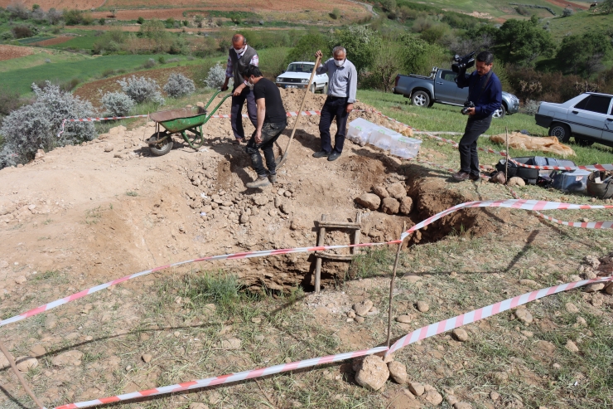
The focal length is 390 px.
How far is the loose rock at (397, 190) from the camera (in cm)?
635.5
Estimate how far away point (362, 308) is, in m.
3.914
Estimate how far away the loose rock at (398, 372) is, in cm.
305.5
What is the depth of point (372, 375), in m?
2.982
